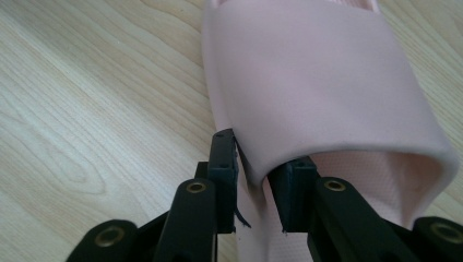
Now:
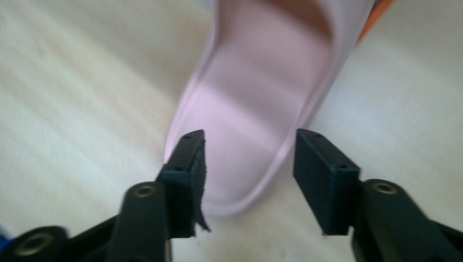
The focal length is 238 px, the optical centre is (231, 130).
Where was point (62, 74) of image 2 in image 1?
out of view
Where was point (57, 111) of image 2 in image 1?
out of view
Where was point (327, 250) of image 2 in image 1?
[160, 180]
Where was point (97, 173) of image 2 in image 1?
out of view
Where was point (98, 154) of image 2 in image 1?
out of view
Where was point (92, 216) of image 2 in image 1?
out of view
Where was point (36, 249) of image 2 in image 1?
on the gripper
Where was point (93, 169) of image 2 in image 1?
out of view
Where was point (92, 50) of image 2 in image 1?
out of view
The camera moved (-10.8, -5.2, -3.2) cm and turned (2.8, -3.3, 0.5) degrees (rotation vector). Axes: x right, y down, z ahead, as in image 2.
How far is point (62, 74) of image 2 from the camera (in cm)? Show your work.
Match in image 1: out of view, so can't triangulate
Depth ≈ 20.3 cm
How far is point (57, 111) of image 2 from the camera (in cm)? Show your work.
Match in image 1: out of view, so can't triangulate
Depth ≈ 19.8 cm
